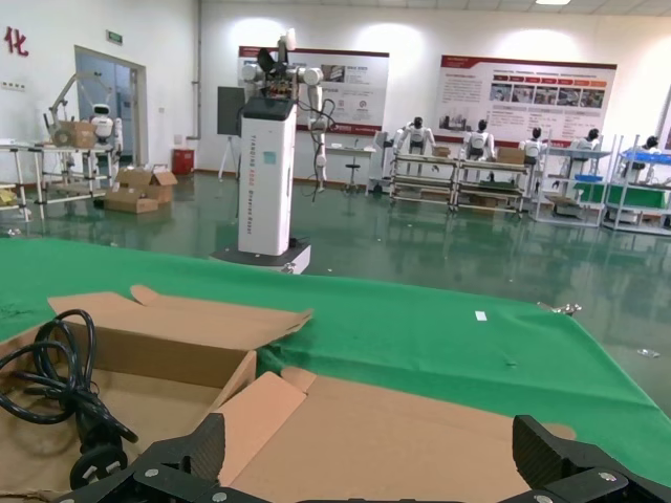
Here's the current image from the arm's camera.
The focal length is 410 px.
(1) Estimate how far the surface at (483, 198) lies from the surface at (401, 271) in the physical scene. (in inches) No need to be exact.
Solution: 134 inches.
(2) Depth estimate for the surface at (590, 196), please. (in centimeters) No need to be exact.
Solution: 551 centimeters.
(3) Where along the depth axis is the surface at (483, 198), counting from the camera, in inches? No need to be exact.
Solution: 242 inches.
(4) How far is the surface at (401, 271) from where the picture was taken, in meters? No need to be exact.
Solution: 3.36 meters.
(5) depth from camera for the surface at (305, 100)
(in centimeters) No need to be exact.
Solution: 277 centimeters.
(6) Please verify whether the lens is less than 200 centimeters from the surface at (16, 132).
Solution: No.
